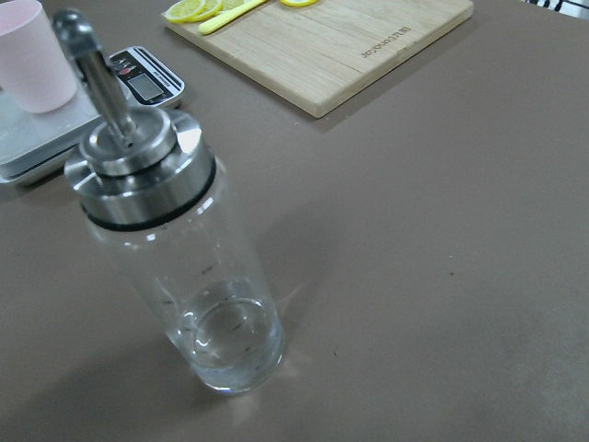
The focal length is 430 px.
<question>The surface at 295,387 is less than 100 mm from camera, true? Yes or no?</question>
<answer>No</answer>
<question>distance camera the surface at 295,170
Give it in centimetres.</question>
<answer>37.2 cm</answer>
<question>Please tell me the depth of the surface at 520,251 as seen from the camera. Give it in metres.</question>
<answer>0.289 m</answer>
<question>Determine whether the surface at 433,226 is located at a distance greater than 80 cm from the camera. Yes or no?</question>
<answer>No</answer>
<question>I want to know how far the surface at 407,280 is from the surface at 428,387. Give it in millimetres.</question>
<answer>71 mm</answer>
